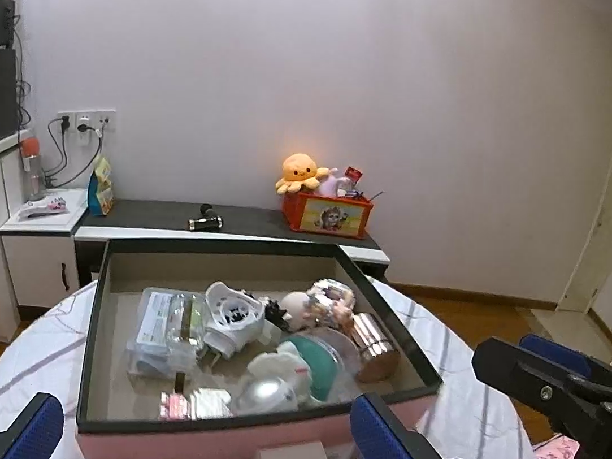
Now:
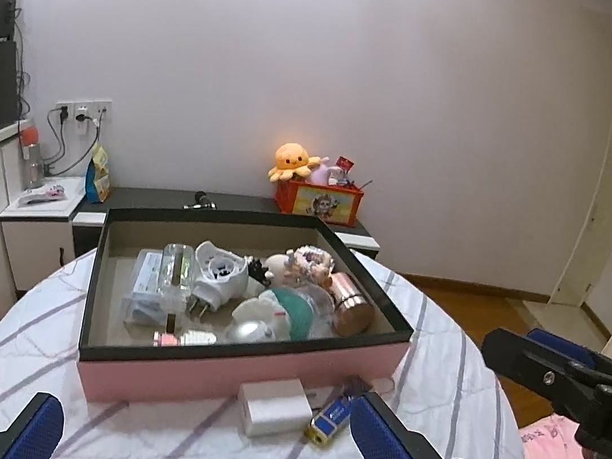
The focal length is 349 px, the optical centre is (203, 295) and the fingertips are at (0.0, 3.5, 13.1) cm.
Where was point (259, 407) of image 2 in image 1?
out of view
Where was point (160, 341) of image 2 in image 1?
[167, 405]
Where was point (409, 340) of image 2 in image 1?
[437, 391]
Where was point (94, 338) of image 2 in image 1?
[95, 398]
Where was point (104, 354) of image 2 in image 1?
[106, 427]
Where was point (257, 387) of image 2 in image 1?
[275, 453]
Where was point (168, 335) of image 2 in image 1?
[177, 396]
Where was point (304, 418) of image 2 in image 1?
out of view
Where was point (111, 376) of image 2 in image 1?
[113, 448]
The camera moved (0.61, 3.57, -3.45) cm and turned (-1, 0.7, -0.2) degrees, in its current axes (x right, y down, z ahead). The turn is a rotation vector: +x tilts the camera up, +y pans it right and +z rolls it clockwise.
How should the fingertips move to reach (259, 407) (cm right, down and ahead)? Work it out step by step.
In image 1: out of view, so can't triangulate
Depth: about 24.2 cm
Right of the camera: about 4.1 cm
Down from the camera: about 8.2 cm
Offset = (right, down, depth) - fingertips = (4.1, 8.2, 24.2) - (0.0, 3.5, 13.1) = (4.1, 4.7, 11.1) cm
Between the fingers? no
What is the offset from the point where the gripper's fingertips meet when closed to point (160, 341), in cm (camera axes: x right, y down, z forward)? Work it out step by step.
In image 1: (167, 405)
Lens distortion: small
With the camera's turn undone = (167, 405) rotated by (1, -0.7, 0.2) degrees = (163, 398)
Shift in y = 398 - 341 = 57 px
Pixels from centre = 398 - 295 = 103 px
Depth = (focal length * move down - pixels from centre * move ahead) / shift = (349 * 3.57 - 103 * (-3.45)) / 57 = (1245.93 - (-355.35)) / 57 = 1601.28 / 57 = 28.1 cm
Right of the camera = (x - centre x) * depth / focal length = (160 - 203) * 28.1 / 349 = -3.5 cm
Down from the camera = (y - centre y) * depth / focal length = (341 - 295) * 28.1 / 349 = 3.7 cm
Offset = (right, down, depth) - fingertips = (-3.5, 3.7, 28.1) - (0.0, 3.5, 13.1) = (-3.5, 0.2, 15.0) cm
Between the fingers? no
